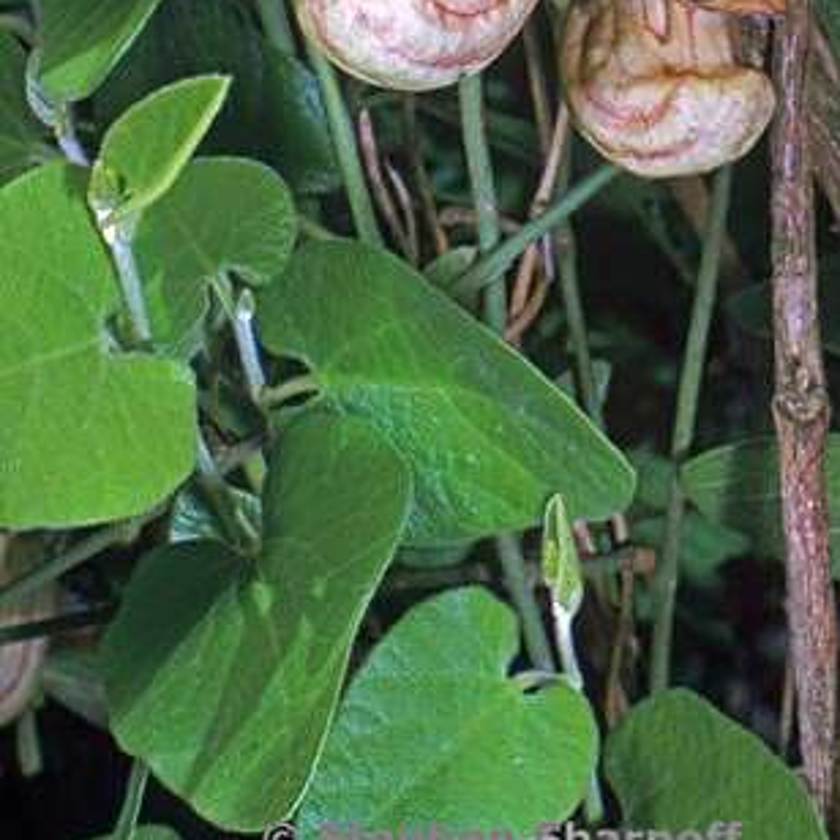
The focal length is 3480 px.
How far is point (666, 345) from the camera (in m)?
0.619
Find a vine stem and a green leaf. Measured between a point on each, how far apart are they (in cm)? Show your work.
Vine stem: pixel (497, 320), depth ≈ 49.2 cm
Green leaf: pixel (257, 631), depth ≈ 42.7 cm
Difference across the image ≈ 4.7 cm
Depth difference = 49.2 - 42.7 = 6.5 cm
Distance = √(difference across the image² + depth difference²) = √(4.7² + 6.5²) = 8.0 cm
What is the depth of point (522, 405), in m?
0.436
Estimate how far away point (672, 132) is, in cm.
43.1
